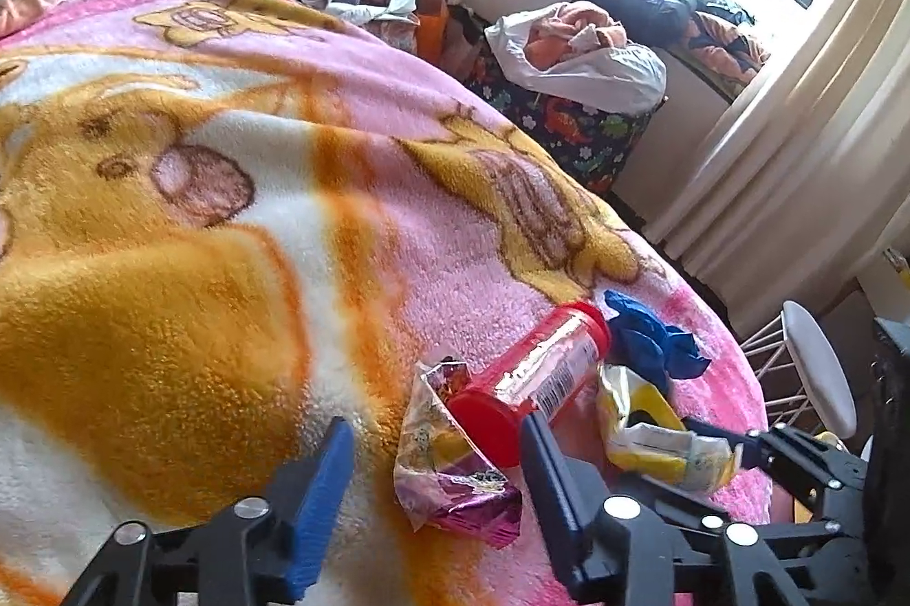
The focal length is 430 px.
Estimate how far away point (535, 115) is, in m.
0.962
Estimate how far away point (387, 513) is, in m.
0.123
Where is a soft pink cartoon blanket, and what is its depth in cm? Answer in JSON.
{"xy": [184, 223], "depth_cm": 15.4}
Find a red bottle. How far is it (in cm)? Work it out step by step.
Location: (551, 363)
Edges: (510, 348), (564, 406)
Span in the image = √((564 − 510)² + (406 − 348)²) = 79 px
Physical span ≈ 3.0 cm
Distance = focal length × physical span / span in the image = 430 × 3.0 / 79 = 16.3 cm
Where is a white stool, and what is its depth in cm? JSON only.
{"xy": [792, 341], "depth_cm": 62.7}
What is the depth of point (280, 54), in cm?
28.2
